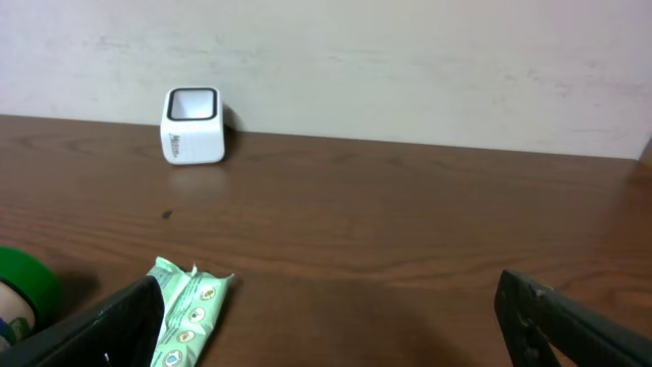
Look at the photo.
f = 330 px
Question: Starting at the jar near (31,285) in the picture, which direction, left or right, leads horizontally to the green packet near (194,291)?
Answer: right

Question: If a plan requires the jar near (31,285) to be right of the gripper in the camera view, is that requirement met?
Answer: no

